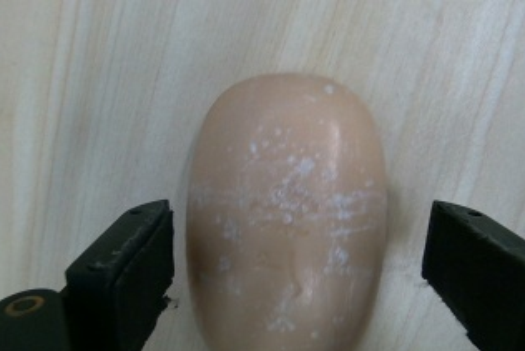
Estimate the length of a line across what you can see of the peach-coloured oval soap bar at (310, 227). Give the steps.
Real size ≈ 5.5 cm
Opposite edges: (186, 227), (386, 227)
Size in the image = 386 - 186 = 200 px
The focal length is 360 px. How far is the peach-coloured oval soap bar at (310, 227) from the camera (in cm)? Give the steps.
Depth = focal length * real size / size in the image = 360 * 5.5 / 200 = 9.9 cm
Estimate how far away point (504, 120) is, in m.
0.115
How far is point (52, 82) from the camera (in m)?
0.123
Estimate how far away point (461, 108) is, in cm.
11.5
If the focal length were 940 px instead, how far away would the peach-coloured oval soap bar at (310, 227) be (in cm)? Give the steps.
Depth = focal length * real size / size in the image = 940 * 5.5 / 200 = 25.9 cm
